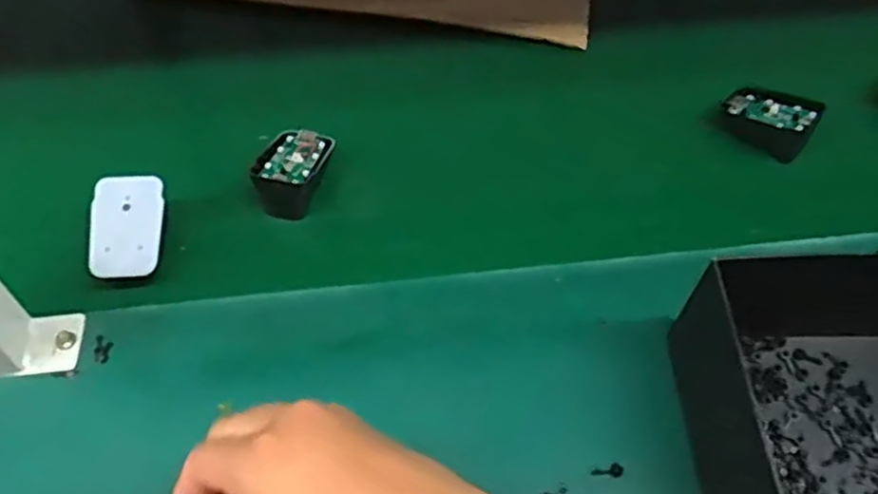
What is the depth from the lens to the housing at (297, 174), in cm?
52.0
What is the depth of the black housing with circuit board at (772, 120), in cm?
56.6
